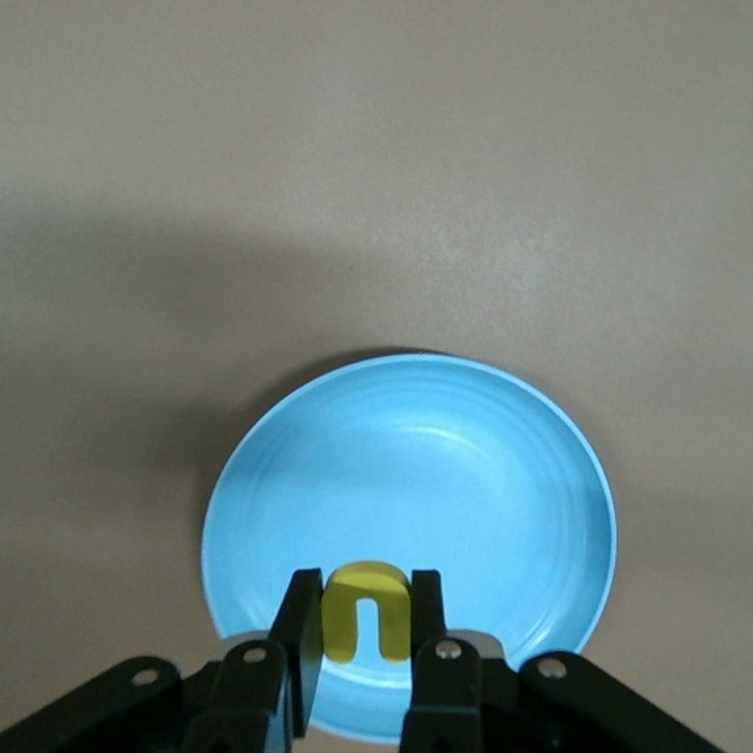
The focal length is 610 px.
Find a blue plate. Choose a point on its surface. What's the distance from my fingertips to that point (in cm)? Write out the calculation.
Where the fingertips would meet: at (366, 600), depth ~ 16.4 cm
Blue plate: at (414, 461), depth ~ 30.0 cm
Ahead = object depth - fingertip depth = 30.0 - 16.4 = 13.6 cm
Right of the fingertips ~ 1.5 cm
Down from the fingertips ~ -1.9 cm
Straight-line distance = sqrt(ahead**2 + right**2 + down**2) = sqrt(13.6**2 + 1.5**2 + (-1.9)**2) = 13.8 cm
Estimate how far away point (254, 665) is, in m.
0.113
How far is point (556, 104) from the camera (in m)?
0.284
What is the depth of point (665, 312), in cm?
30.5
